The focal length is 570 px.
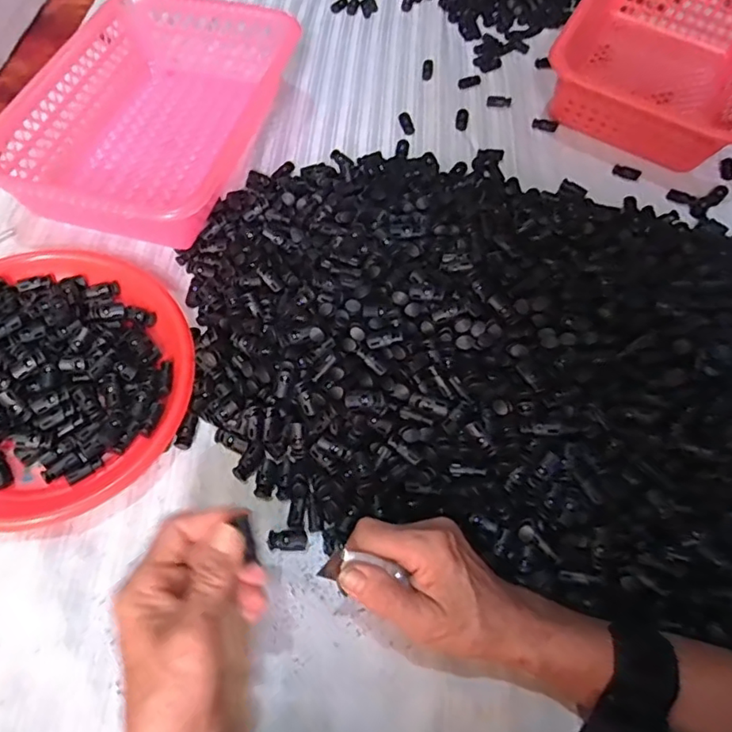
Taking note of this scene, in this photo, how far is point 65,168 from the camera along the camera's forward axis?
20.15 inches

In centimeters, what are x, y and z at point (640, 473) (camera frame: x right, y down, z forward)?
(18.6, 7.2, 41.6)

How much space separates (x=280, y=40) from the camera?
567 millimetres

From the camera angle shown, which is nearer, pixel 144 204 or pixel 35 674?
pixel 35 674

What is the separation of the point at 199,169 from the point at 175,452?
0.938 ft

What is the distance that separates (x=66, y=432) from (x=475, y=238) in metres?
0.355

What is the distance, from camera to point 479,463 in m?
0.410

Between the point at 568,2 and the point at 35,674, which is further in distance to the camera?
the point at 568,2

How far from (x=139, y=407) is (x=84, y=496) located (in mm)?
72

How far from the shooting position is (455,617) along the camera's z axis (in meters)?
0.341

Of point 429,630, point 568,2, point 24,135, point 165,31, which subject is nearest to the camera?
point 429,630

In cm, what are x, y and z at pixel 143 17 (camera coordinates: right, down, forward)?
(-24.1, -37.9, 57.2)

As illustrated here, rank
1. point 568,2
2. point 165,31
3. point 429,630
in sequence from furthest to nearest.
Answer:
point 568,2, point 165,31, point 429,630

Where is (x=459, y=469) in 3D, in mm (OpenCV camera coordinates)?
(63, 71, 409)

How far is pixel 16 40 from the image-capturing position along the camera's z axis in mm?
610

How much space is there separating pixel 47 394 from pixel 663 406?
44.2 cm

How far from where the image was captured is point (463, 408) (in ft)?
1.349

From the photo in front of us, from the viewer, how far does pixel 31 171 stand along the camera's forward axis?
48.1 centimetres

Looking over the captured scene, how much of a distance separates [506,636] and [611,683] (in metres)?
0.068

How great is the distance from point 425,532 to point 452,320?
0.160 metres

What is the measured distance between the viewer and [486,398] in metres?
0.420

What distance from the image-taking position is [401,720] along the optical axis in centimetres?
36.7

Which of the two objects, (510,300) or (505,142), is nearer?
(510,300)
